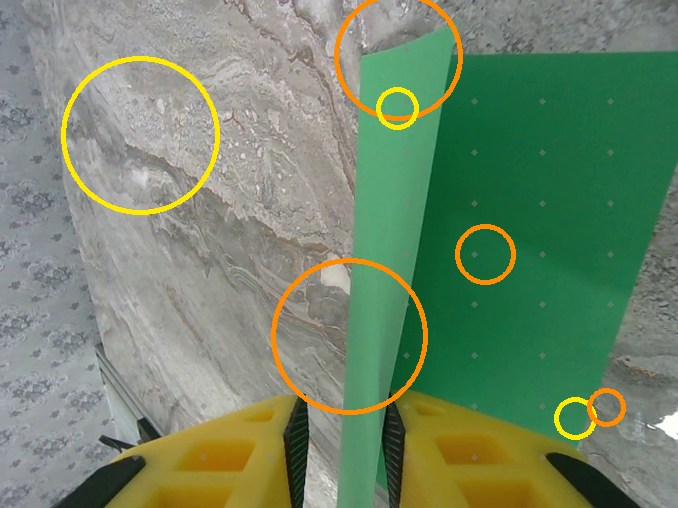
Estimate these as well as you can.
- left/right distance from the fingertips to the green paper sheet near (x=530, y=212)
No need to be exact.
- Right by 2 inches
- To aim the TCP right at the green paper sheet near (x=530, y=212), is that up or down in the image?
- Up
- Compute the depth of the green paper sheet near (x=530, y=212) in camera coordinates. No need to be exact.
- Approximately 4 inches
